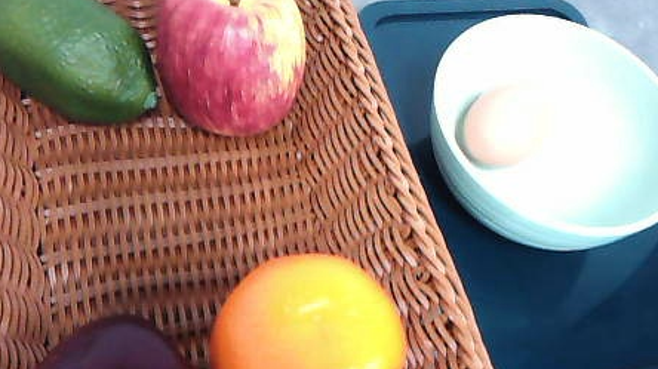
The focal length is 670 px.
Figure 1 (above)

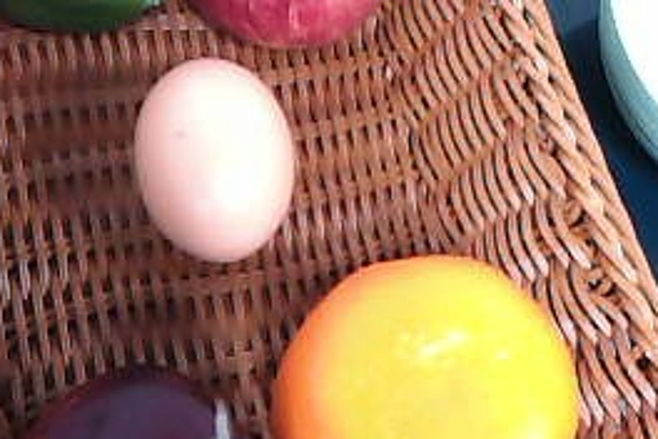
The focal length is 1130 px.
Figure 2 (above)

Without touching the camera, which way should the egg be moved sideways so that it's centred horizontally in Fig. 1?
left
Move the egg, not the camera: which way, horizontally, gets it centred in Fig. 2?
right
